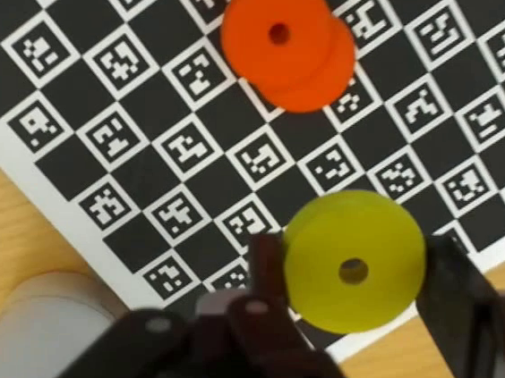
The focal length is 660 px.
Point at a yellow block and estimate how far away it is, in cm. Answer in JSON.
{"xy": [352, 238], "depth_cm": 16.3}
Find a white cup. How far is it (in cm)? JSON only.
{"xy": [62, 309], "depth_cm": 25.8}
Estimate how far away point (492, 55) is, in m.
0.245
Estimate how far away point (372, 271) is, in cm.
16.6
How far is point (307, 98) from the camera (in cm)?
23.4
